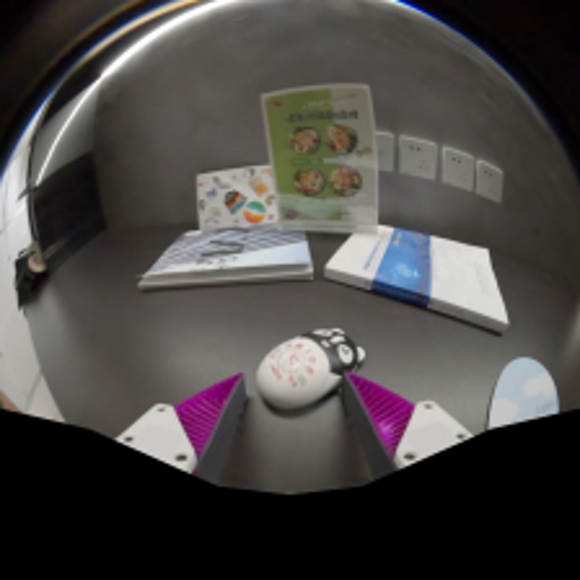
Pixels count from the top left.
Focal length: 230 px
I'm trying to figure out if the point at (335, 128) or the point at (128, 174) is closer to the camera. Which? Tell me briefly. Answer: The point at (335, 128) is closer to the camera.
What's the straight distance from the point at (449, 200) over to the point at (381, 343)? Tell me briefly. Answer: Straight line: 0.407 meters.
From the camera, how far is the point at (381, 343)? Tell me briefly. Answer: The point at (381, 343) sits about 0.233 meters away.
depth from camera for the point at (291, 257)
Tell me briefly. Answer: Approximately 0.376 meters.
Less than 0.9 meters from the camera: is that where the point at (423, 190) is? Write 1 for yes and 0 for no. Answer: 1
Which is the more distant of the point at (449, 200) and the point at (397, 420)? Tell me briefly. Answer: The farther one is the point at (449, 200).
